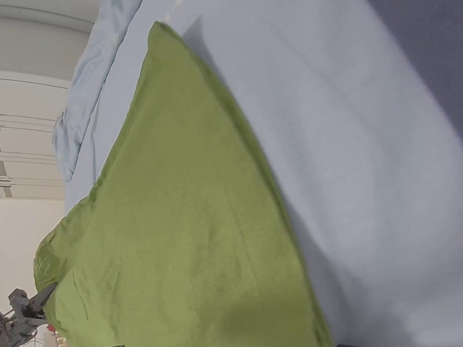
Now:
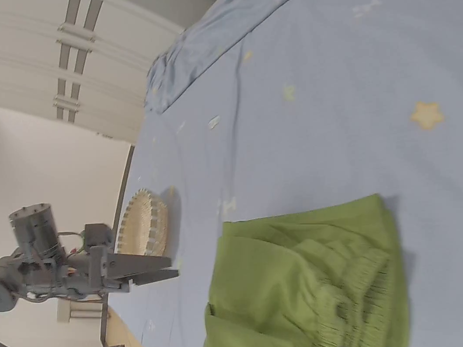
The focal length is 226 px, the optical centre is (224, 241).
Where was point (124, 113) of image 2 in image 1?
[54, 175]
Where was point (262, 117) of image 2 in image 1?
hidden
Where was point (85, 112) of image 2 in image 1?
[18, 184]
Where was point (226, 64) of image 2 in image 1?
[92, 127]
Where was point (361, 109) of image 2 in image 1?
hidden
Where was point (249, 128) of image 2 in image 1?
hidden
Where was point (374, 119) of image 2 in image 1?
hidden
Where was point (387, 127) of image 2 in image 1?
hidden
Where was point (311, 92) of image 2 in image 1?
hidden
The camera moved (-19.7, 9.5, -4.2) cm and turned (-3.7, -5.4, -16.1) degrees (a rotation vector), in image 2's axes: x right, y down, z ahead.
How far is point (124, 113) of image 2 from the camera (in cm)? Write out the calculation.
Match in image 1: (54, 175)
Lens distortion: too large to triangulate
Depth ≈ 172.7 cm
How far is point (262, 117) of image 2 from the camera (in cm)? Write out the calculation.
Match in image 1: hidden, so can't triangulate
Depth ≈ 37.8 cm
